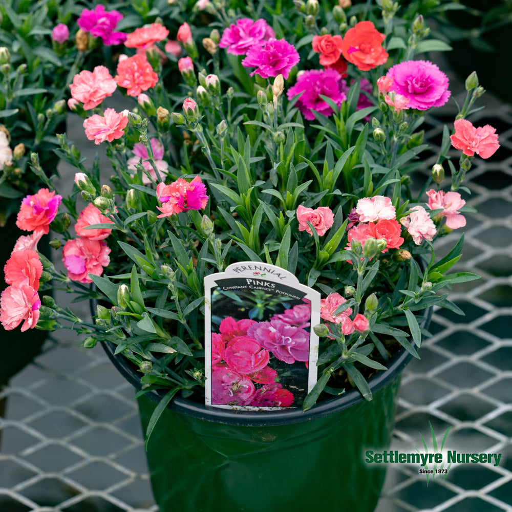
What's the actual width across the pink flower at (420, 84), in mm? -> 39
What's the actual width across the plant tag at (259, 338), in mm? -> 62
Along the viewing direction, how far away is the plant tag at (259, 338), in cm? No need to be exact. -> 58
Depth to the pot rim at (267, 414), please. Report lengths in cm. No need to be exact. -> 59
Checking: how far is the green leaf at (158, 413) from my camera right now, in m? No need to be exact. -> 0.59
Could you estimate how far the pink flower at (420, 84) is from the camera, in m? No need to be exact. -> 0.62
